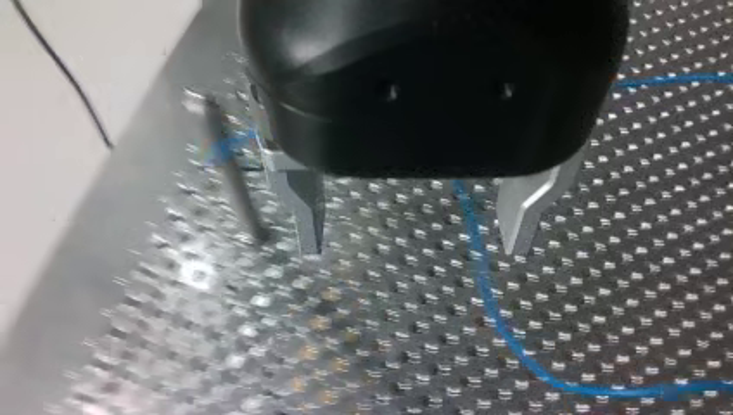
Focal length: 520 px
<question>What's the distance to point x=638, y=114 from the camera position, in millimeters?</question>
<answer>410 millimeters</answer>
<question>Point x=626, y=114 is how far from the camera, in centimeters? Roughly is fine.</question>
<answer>41 centimeters</answer>
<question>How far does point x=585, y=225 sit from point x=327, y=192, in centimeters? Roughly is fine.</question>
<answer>18 centimeters</answer>
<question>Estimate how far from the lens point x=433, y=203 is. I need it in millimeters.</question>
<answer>369 millimeters</answer>
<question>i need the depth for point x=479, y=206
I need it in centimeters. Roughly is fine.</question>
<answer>37 centimeters</answer>
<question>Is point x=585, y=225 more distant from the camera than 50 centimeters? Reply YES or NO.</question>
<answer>NO</answer>
